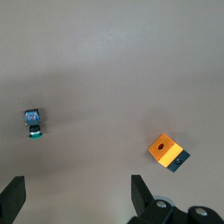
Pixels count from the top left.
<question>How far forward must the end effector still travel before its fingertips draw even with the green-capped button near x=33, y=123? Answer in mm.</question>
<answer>325 millimeters.</answer>
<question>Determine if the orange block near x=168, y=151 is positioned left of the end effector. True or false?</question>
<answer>False.</answer>
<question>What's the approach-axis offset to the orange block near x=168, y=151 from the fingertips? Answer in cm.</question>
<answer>31.9 centimeters.</answer>
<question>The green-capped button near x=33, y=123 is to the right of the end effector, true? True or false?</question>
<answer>False.</answer>
